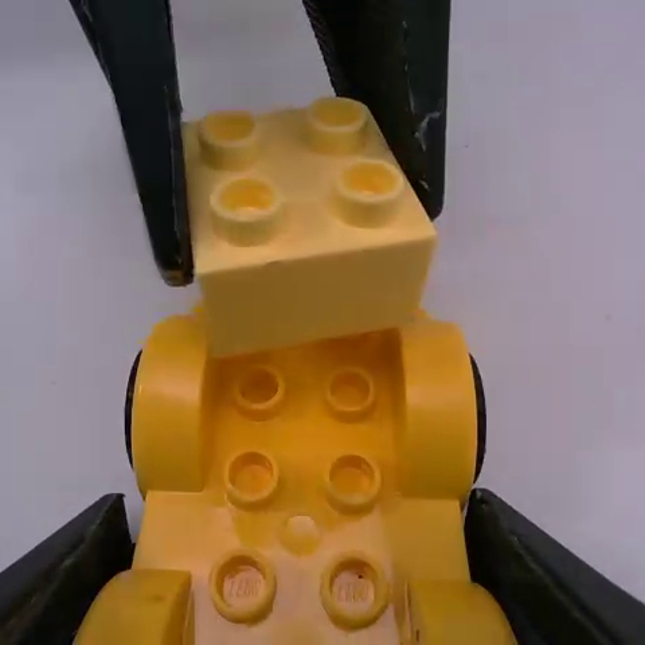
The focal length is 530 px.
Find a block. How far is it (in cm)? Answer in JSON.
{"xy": [315, 235], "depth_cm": 7.1}
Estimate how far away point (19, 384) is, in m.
0.125
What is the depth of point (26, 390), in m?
0.124
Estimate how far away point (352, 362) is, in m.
0.096
